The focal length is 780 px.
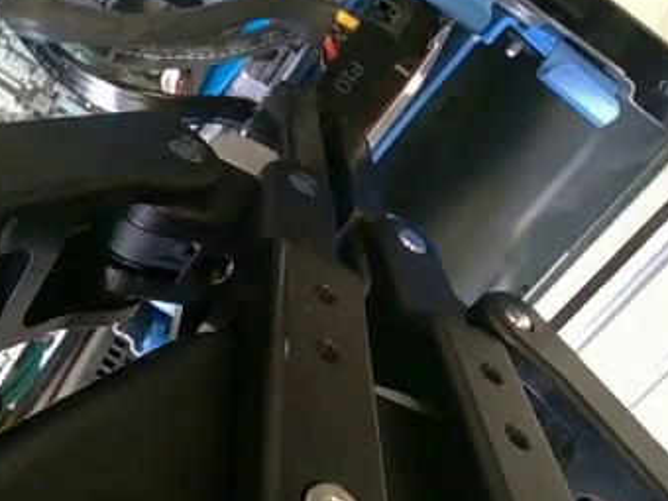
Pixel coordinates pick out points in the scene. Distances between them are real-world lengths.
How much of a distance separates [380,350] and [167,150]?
0.042 m

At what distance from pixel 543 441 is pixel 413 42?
89 mm

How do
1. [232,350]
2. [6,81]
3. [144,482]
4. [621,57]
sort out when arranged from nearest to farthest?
1. [144,482]
2. [232,350]
3. [621,57]
4. [6,81]

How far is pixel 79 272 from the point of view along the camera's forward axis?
4.13 inches

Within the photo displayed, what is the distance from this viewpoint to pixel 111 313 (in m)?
0.105

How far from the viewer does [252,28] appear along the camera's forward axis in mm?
144

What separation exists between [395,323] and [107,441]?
0.165 ft

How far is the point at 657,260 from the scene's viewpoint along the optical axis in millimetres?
341

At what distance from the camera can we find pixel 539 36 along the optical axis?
0.160 metres

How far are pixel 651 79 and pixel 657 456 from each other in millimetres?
76

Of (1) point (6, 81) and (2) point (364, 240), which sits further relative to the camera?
(1) point (6, 81)

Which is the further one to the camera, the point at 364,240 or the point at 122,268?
the point at 364,240

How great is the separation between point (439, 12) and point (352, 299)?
0.251 feet

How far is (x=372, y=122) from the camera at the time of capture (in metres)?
0.163

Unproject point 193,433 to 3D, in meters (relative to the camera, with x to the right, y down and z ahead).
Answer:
(-0.014, 0.018, 0.079)

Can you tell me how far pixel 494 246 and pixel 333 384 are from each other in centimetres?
12.7

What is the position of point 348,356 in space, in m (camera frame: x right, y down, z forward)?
(0.002, 0.012, 0.088)

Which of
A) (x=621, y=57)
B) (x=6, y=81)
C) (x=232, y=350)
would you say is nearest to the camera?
(x=232, y=350)

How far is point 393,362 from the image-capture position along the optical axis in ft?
0.360

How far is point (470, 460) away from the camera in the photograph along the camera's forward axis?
8.5 centimetres

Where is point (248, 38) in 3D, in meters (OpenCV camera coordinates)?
(-0.016, -0.041, 0.145)

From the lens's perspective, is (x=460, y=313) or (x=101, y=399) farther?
(x=460, y=313)

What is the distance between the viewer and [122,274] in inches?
4.20
